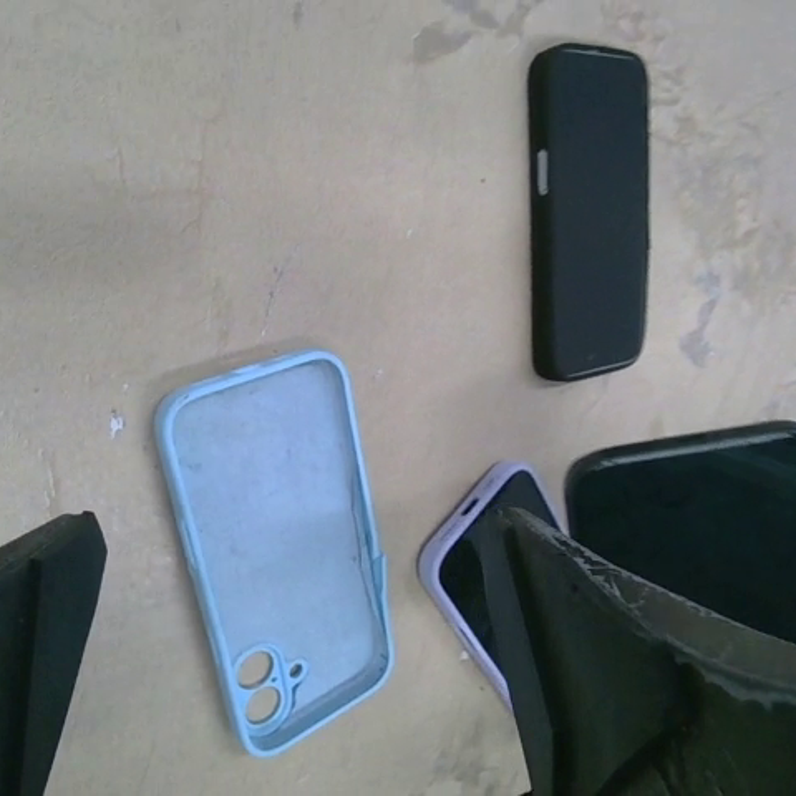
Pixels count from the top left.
Looking at the image, does the dark phone at pixel [465, 601] sit to the right of the end effector?
Answer: yes
Estimate the left/right move needed to align the gripper with the light blue case at pixel [256, 427].
Answer: left by 20 millimetres
How far in front of the end effector tip, along its axis, is the dark phone at pixel [465, 601]?
Answer: roughly 70 millimetres
distance left right from fingers to the lilac case at pixel [499, 473]?
Answer: right by 85 millimetres
